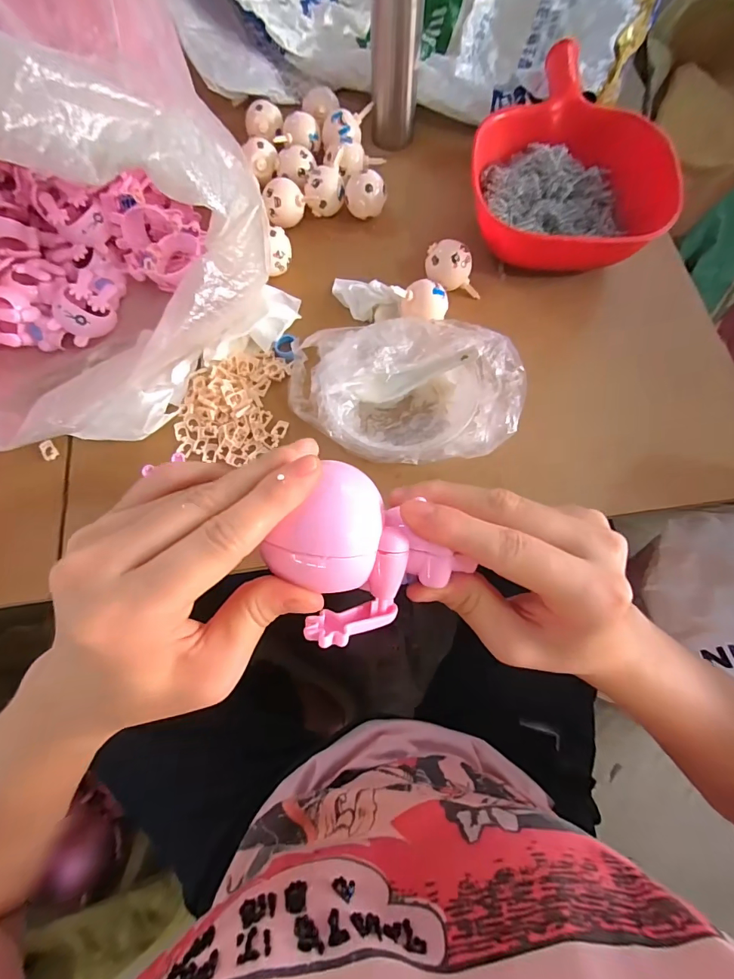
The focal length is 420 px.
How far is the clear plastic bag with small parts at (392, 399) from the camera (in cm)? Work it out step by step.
Opposite edges: (288, 386), (525, 399)
Physical span ≈ 23.3 cm
Span in the image = √((525 - 288)² + (399 - 386)²) = 237 px
Distance from the camera = focal length × physical span / span in the image = 420 × 23.3 / 237 = 41.3 cm
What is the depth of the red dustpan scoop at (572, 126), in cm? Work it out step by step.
Opposite edges: (497, 111), (635, 253)
Physical span ≈ 22.6 cm
Span in the image = √((635 - 497)² + (253 - 111)²) = 198 px
Distance from the camera = focal length × physical span / span in the image = 420 × 22.6 / 198 = 47.9 cm
